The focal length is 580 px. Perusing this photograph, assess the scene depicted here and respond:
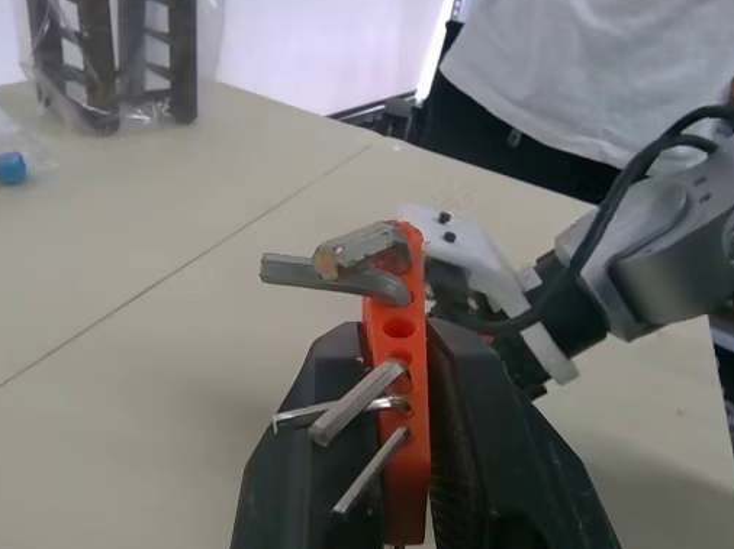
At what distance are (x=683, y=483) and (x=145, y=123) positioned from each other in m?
0.594

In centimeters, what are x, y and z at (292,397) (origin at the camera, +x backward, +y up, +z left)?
(-7.3, -1.6, 1.0)

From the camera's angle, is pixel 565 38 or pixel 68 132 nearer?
pixel 68 132

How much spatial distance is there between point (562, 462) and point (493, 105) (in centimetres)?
91.5

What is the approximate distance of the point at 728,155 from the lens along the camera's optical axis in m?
0.247

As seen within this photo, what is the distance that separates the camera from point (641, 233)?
0.250 metres

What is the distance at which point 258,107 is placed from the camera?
0.792 m

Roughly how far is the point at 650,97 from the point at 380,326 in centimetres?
91.3

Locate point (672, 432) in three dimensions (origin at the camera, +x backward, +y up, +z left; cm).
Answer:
(-37.7, -10.3, -19.8)

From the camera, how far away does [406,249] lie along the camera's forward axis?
0.278ft

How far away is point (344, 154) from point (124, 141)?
0.253 m

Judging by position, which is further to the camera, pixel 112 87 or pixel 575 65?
pixel 575 65

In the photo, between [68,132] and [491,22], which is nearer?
[68,132]

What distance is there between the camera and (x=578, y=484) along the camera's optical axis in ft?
0.207

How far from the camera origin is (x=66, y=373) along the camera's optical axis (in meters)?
0.311

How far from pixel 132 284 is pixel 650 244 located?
0.318 m

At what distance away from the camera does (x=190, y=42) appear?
628 mm

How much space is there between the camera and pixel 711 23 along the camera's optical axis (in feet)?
2.690

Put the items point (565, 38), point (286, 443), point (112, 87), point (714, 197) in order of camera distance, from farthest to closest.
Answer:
point (565, 38) → point (112, 87) → point (714, 197) → point (286, 443)

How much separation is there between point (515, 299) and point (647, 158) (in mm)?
85

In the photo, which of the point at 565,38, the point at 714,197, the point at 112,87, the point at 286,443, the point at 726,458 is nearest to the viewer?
the point at 286,443

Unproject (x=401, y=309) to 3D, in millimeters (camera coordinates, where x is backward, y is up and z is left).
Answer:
(-82, -5, -5)

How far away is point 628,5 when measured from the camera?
82.8 centimetres
